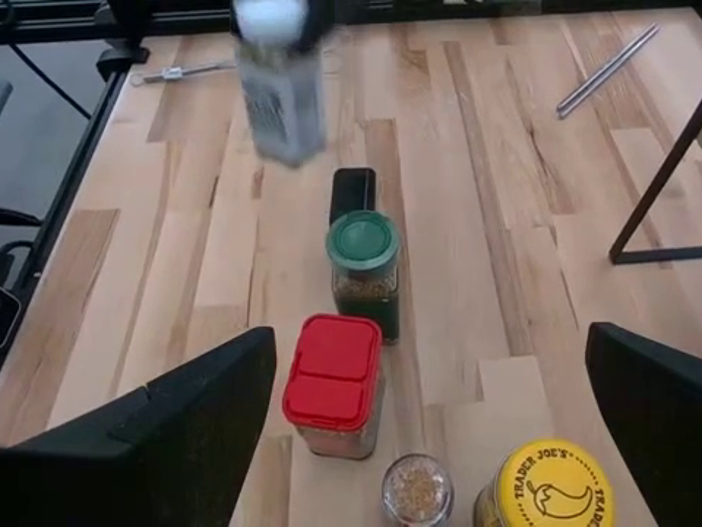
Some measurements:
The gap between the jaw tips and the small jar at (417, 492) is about 17.4 cm.
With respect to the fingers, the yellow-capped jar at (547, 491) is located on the right.
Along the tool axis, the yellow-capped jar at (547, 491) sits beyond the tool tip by 6.0 cm.
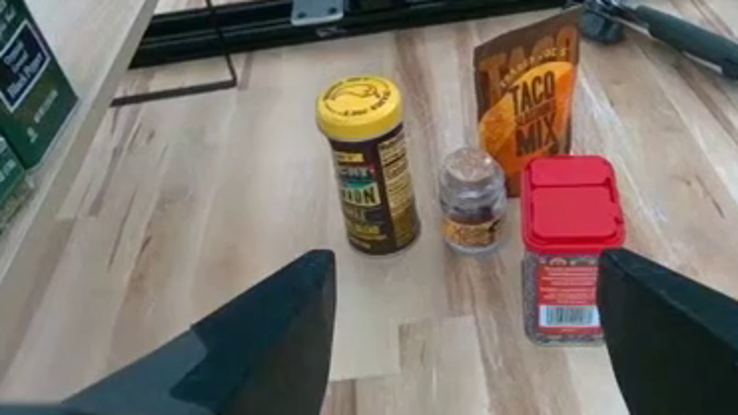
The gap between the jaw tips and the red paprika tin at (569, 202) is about 21.8 cm.
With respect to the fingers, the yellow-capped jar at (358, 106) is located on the left.
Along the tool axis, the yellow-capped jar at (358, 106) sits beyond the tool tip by 24.8 cm.
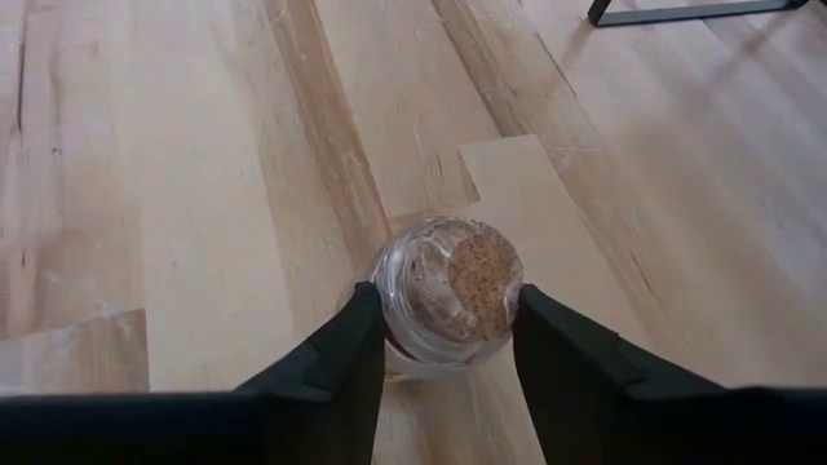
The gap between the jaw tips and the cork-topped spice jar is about 1.1 cm.
